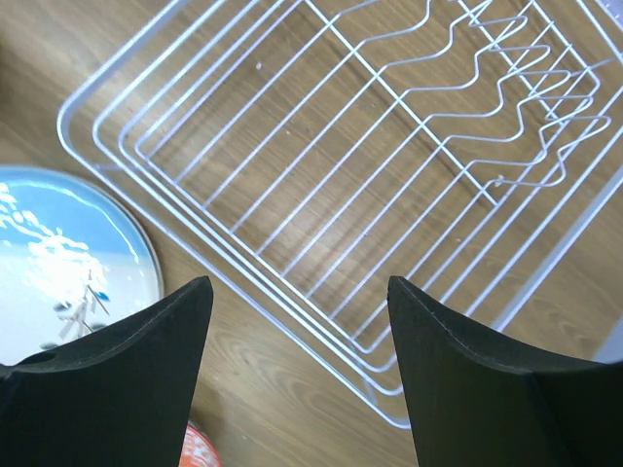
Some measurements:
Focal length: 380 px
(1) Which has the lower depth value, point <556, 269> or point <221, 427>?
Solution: point <221, 427>
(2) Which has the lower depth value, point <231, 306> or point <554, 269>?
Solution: point <231, 306>
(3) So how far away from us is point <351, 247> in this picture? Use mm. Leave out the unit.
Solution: 372
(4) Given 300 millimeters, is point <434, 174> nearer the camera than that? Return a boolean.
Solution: false
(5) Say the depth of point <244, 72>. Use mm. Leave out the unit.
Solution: 345
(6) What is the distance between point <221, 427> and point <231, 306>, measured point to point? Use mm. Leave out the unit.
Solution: 116
